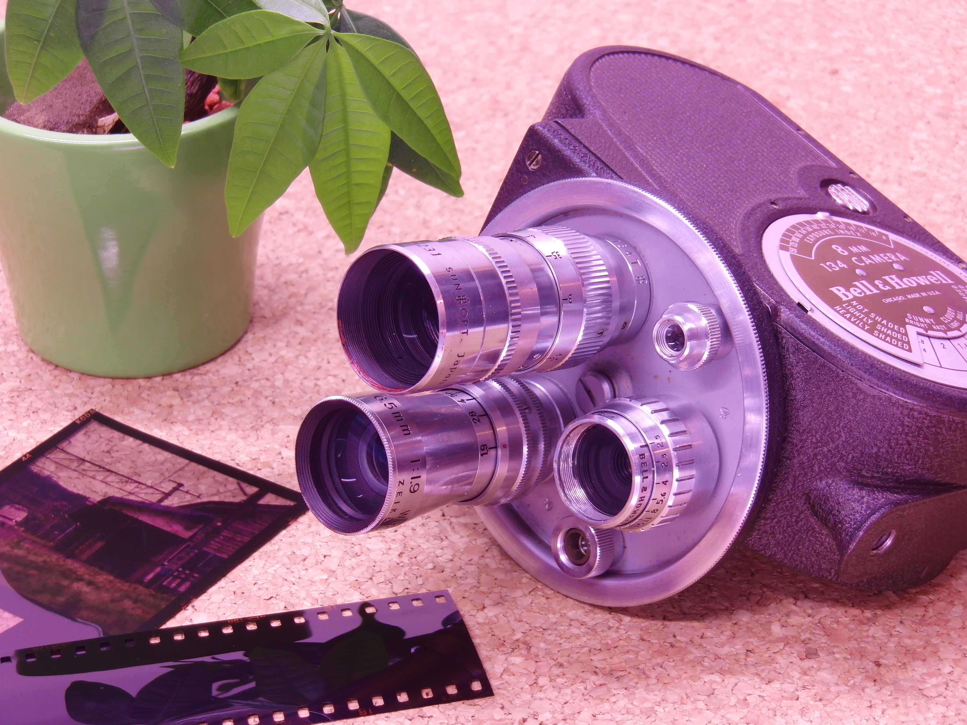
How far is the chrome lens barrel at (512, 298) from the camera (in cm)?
46.6
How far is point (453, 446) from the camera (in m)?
0.470
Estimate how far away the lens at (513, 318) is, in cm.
46.6
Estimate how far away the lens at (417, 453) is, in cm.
48.4
